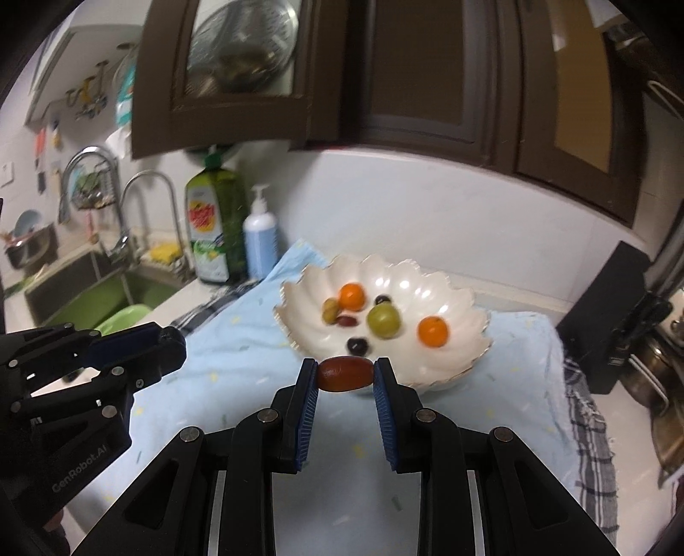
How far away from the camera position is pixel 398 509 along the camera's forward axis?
0.17 metres

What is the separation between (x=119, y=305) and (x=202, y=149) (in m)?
0.53

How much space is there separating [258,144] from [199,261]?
9.92 inches

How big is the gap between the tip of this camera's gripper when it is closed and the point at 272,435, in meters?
0.06

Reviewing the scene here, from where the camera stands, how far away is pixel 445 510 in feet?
0.14

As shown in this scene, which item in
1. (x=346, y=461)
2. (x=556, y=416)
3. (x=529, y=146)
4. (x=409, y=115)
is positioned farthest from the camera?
(x=409, y=115)

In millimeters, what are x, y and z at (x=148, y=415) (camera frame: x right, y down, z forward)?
(-231, 141, 219)

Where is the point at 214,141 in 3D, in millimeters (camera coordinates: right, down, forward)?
(-181, -211, 286)

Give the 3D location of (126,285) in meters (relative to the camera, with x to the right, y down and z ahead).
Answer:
(-0.652, -0.027, 0.581)

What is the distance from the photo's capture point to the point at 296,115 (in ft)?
1.11

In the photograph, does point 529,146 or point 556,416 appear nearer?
point 556,416

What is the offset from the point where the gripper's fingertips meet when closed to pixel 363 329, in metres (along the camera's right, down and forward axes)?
(0.024, 0.015, 0.257)

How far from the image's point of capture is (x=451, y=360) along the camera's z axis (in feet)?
1.03

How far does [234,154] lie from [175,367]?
0.48m

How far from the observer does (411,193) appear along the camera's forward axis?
1.331 feet

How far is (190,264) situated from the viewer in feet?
1.71

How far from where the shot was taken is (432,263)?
1.500ft

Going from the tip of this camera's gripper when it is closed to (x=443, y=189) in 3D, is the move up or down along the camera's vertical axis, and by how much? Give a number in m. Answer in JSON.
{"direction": "up", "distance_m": 0.208}

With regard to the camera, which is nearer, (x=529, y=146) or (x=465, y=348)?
(x=465, y=348)

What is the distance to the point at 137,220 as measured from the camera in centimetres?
62.6

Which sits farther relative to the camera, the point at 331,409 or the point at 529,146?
the point at 529,146

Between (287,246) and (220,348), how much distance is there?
0.27 m

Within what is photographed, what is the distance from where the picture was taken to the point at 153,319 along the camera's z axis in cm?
37.6

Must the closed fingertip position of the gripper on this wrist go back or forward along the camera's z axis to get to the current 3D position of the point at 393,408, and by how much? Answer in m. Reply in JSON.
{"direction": "back", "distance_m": 0.044}

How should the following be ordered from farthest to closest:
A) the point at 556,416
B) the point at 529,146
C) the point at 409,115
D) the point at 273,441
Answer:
the point at 409,115, the point at 529,146, the point at 556,416, the point at 273,441

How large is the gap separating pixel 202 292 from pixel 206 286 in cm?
2.4

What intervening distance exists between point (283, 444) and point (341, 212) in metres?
0.43
